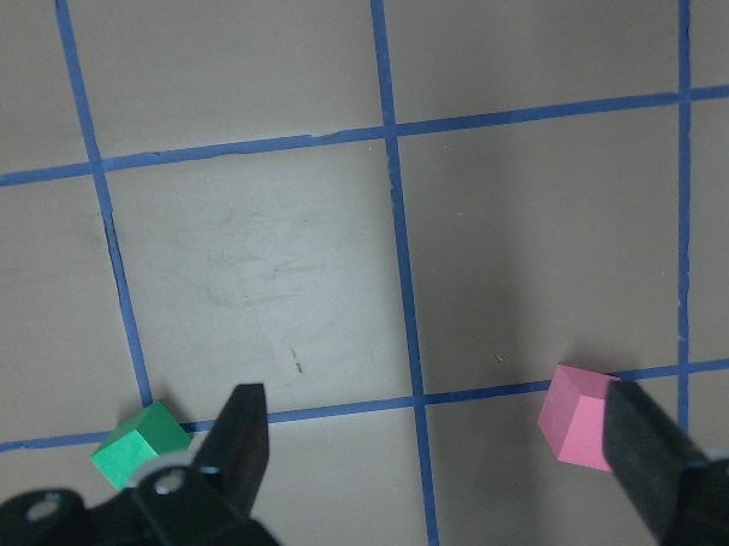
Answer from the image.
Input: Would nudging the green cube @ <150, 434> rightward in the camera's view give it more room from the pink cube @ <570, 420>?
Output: no
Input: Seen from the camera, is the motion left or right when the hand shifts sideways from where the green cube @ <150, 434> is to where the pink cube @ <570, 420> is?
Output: right
